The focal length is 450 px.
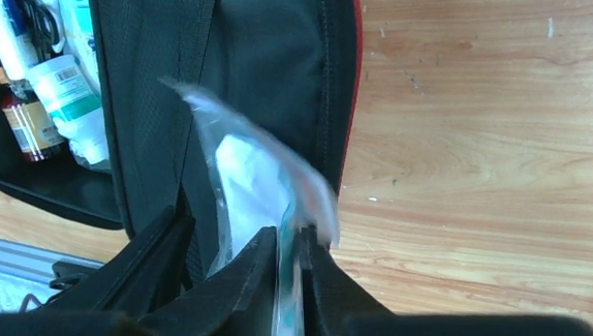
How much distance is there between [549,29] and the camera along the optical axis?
0.887 feet

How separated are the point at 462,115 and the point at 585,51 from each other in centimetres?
8.2

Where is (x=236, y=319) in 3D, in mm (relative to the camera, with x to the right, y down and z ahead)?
(-10, 25, 73)

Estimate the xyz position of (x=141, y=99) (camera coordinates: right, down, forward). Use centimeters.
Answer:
(-9.2, -4.0, 26.7)

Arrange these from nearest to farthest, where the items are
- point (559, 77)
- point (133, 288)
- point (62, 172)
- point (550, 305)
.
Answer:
point (133, 288) → point (559, 77) → point (550, 305) → point (62, 172)

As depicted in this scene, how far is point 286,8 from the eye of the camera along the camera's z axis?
0.521 feet

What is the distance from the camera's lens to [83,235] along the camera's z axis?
579 millimetres

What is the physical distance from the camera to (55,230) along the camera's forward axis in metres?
0.602

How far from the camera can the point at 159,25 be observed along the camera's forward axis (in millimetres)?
229

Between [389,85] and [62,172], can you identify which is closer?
[389,85]

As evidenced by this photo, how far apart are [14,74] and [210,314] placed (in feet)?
1.455

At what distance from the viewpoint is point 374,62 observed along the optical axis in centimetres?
32.5

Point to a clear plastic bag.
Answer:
(254, 177)

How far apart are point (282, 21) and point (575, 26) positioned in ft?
0.667

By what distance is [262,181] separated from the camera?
0.156 metres

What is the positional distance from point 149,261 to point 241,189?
0.183 ft

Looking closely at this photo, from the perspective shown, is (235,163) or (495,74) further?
(495,74)

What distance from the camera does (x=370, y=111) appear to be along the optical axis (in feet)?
1.122
